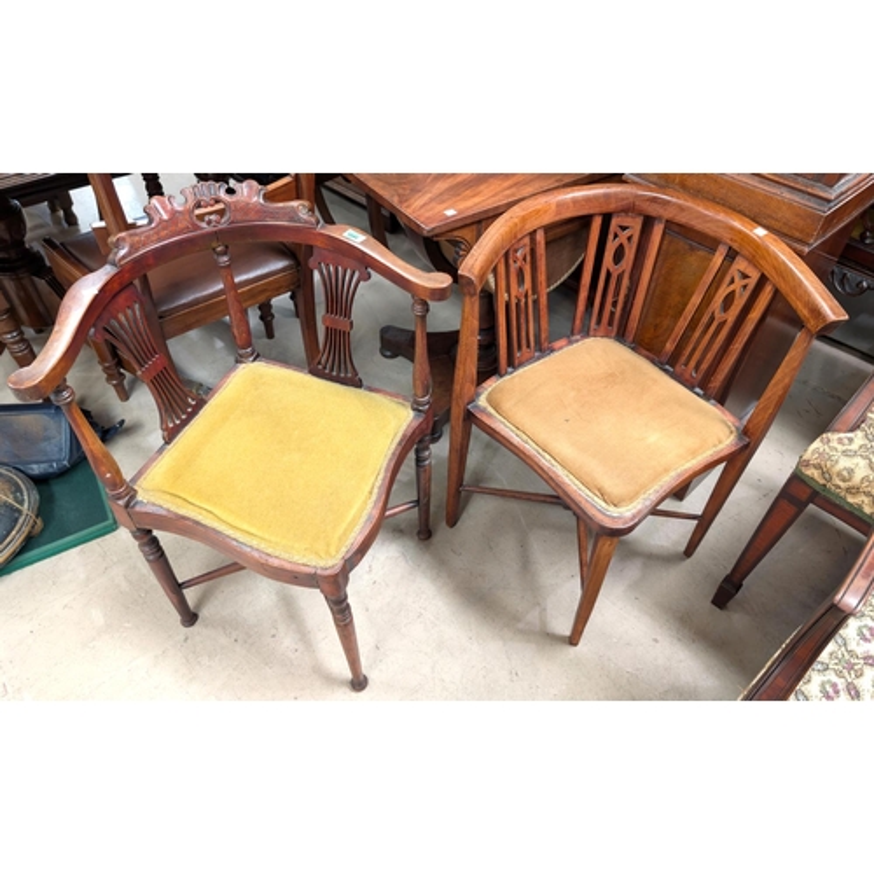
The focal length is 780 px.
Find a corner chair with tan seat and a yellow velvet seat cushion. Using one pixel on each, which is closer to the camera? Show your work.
Corner chair with tan seat: at (628, 359), depth ≈ 162.1 cm
Yellow velvet seat cushion: at (282, 464), depth ≈ 139.9 cm
Compare the depths: 139.9 < 162.1
Answer: yellow velvet seat cushion
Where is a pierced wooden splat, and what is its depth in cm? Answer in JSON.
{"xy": [147, 357], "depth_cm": 138.8}
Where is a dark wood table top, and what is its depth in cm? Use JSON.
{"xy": [457, 194], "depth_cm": 159.7}
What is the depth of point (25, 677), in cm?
160.8
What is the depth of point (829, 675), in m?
1.21
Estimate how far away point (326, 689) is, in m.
1.60
